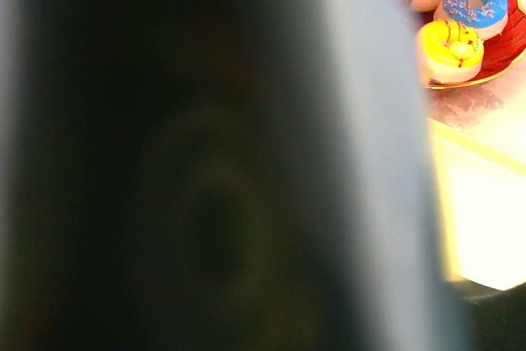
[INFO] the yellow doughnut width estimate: 56 mm
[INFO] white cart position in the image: not found
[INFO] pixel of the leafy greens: no leafy greens in this image
